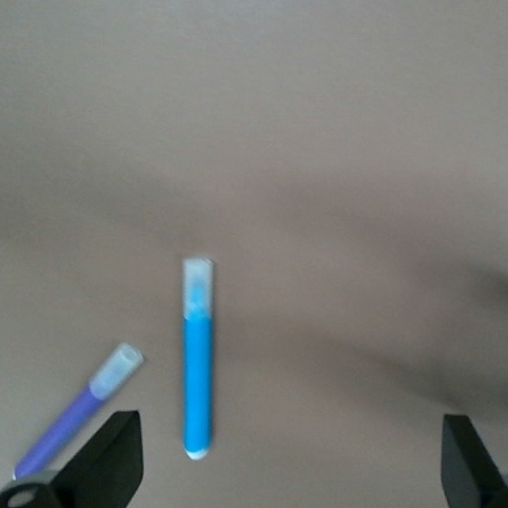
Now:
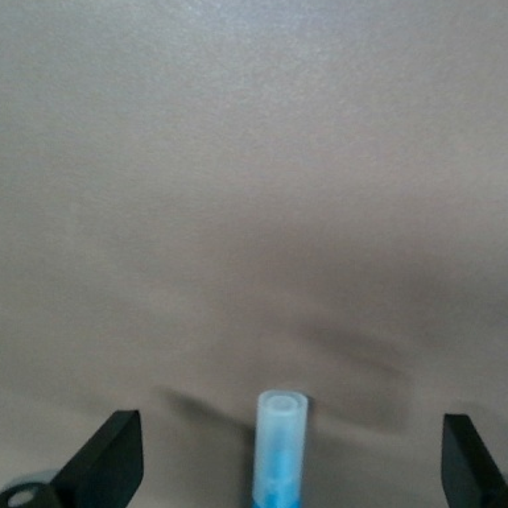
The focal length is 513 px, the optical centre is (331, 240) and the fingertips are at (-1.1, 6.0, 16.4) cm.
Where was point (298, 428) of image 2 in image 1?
[207, 278]
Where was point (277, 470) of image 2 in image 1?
[195, 298]
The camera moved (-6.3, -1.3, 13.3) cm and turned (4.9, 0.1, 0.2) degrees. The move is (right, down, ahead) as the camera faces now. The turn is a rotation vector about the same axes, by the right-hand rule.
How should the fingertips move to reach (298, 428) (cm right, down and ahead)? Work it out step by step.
Match in image 1: (207, 278)
Lens distortion: small
Without the rotation = (207, 278) rotated by (-4.9, -0.1, -0.2) degrees = (205, 323)
Disparity in y = 323 - 428 = -105 px
Pixels from centre = 323 - 240 = 83 px
Depth = (focal length · move down - pixels from centre · move ahead) / disparity = (513 · (-1.3) - 83 · 13.3) / (-105) = (-666.9 - 1103.9) / (-105) = -1770.8 / (-105) = 16.9 cm
Right of the camera = (x - centre x) · depth / focal length = (298 - 331) · 16.9 / 513 = -1.1 cm
Down from the camera = (y - centre y) · depth / focal length = (428 - 240) · 16.9 / 513 = 6.2 cm
Offset = (right, down, depth) - fingertips = (-1.1, 6.2, 16.9) - (-1.1, 6.0, 16.4) = (0.0, 0.2, 0.5) cm
If I closed now, would that point be between the fingertips? yes
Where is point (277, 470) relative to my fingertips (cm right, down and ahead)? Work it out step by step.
Match in image 1: (195, 298)
Lens distortion: small
Without the rotation = (195, 298) rotated by (-4.9, -0.1, -0.2) degrees = (192, 344)
Disparity in y = 344 - 470 = -126 px
Pixels from centre = 344 - 240 = 104 px
Depth = (focal length · move down - pixels from centre · move ahead) / disparity = (513 · (-1.3) - 104 · 13.3) / (-126) = (-666.9 - 1383.2) / (-126) = -2050.1 / (-126) = 16.3 cm
Right of the camera = (x - centre x) · depth / focal length = (277 - 331) · 16.3 / 513 = -1.7 cm
Down from the camera = (y - centre y) · depth / focal length = (470 - 240) · 16.3 / 513 = 7.3 cm
Offset = (right, down, depth) - fingertips = (-1.7, 7.3, 16.3) - (-1.1, 6.0, 16.4) = (-0.6, 1.3, -0.1) cm
If I closed now, would that point be between the fingertips? maybe
